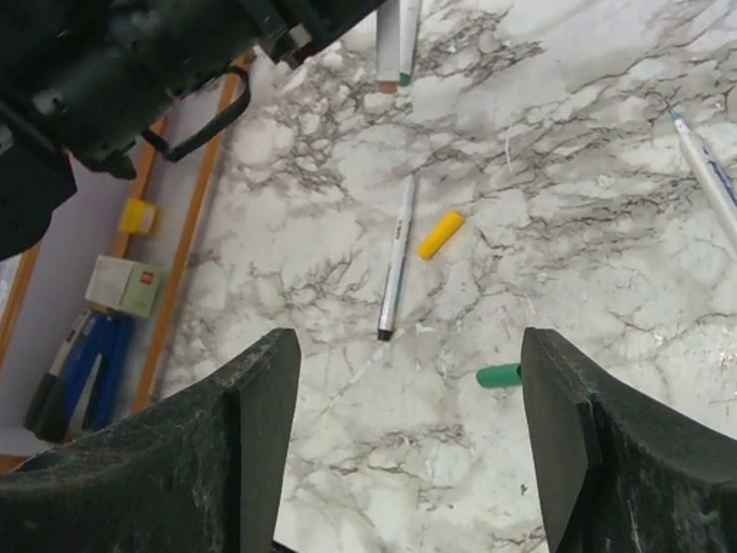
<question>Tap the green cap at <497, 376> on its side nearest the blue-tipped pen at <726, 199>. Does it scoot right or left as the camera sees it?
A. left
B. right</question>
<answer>A.</answer>
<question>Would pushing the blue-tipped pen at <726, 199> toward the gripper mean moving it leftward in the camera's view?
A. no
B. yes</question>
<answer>B.</answer>
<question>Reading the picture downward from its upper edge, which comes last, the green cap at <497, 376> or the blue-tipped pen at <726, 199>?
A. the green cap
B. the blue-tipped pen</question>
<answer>A.</answer>
